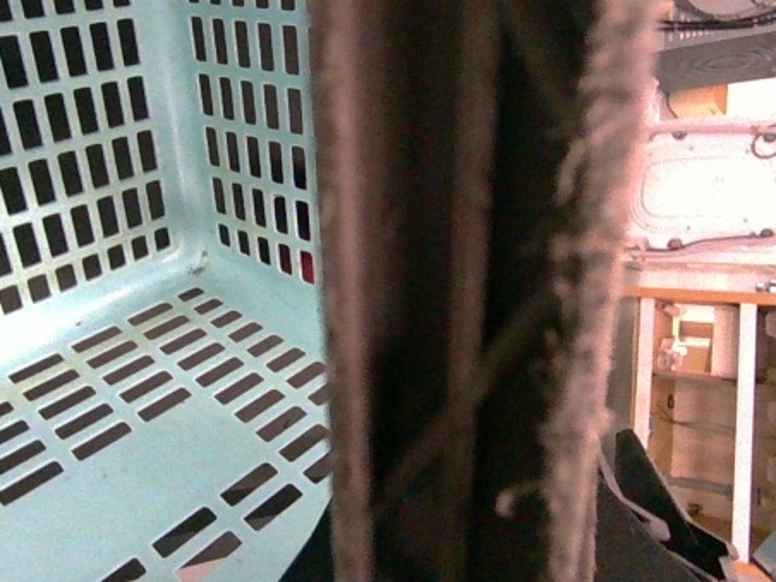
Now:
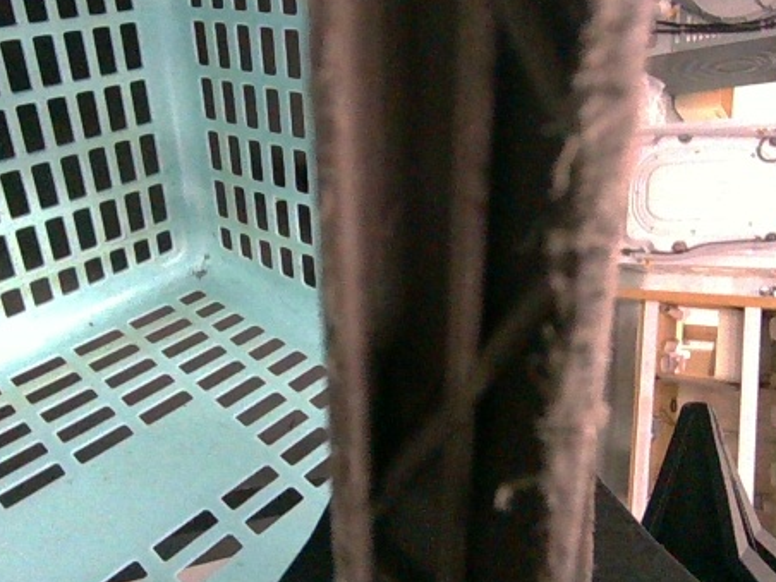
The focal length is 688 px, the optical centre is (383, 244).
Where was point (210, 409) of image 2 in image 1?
[208, 406]
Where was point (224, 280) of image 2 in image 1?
[222, 277]
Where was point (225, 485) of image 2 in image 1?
[224, 481]
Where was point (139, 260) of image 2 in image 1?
[137, 256]
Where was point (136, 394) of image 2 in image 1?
[134, 390]
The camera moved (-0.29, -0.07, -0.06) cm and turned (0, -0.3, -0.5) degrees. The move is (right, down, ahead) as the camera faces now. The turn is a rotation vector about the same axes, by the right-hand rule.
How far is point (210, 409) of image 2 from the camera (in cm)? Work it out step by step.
In image 1: (208, 406)
Lens distortion: small
Corrected for the turn = (208, 406) rotated by (0, 0.3, 0.5) degrees = (210, 404)
Disparity in y = 404 − 409 = -5 px, too small to triangulate
Depth by eye ≈ 29.9 cm
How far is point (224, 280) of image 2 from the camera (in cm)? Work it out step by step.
In image 1: (222, 277)
Lens distortion: small
Corrected for the turn = (222, 277) rotated by (0, 0.3, 0.5) degrees = (226, 276)
Disparity in y = 276 − 280 = -4 px, too small to triangulate
Depth by eye ≈ 36.7 cm
